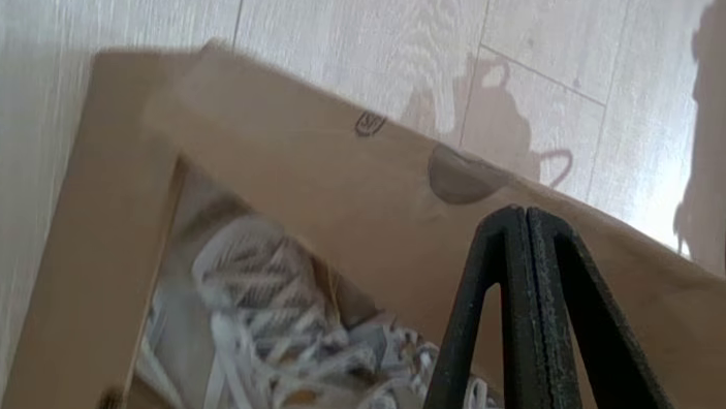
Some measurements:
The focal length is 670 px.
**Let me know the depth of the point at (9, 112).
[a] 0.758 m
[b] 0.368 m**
[b]

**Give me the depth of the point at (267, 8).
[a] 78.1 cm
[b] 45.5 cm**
[b]

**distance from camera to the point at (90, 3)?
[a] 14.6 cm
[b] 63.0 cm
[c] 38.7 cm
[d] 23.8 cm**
[c]

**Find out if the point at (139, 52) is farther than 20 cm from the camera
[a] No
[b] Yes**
[b]

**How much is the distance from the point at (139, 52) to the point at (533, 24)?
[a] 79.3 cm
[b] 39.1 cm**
[b]

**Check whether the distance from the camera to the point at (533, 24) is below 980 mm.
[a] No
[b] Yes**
[b]

